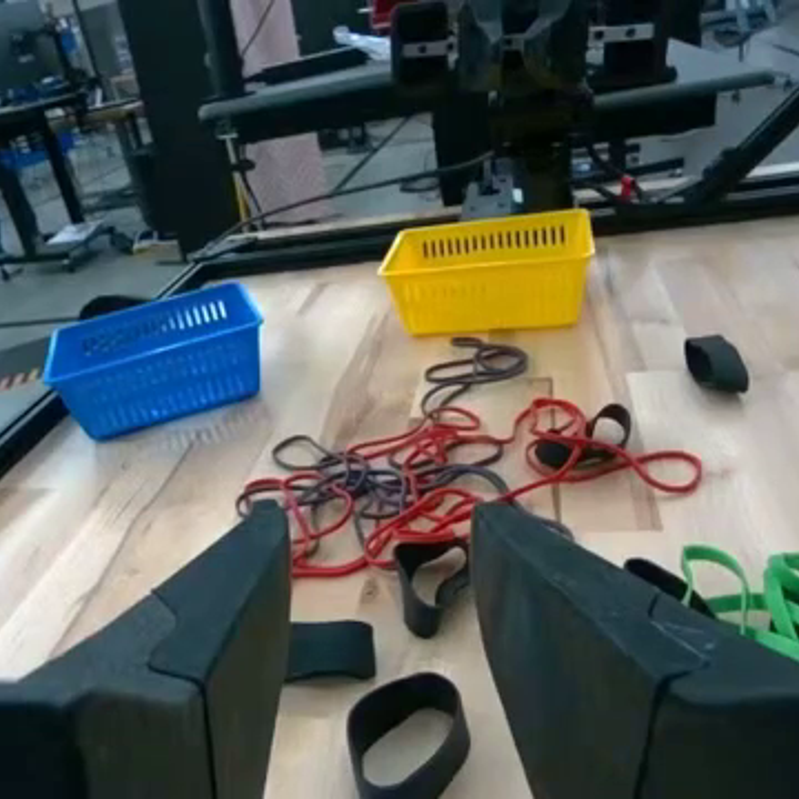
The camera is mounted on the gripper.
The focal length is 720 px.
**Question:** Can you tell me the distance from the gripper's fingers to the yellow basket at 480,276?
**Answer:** Approx. 0.430 m.

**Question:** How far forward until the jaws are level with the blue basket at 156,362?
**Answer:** Approx. 0.365 m.

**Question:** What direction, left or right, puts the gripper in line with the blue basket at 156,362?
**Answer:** Left.

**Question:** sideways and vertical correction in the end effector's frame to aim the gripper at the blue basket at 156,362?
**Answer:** Left 0.119 m and down 0.082 m.

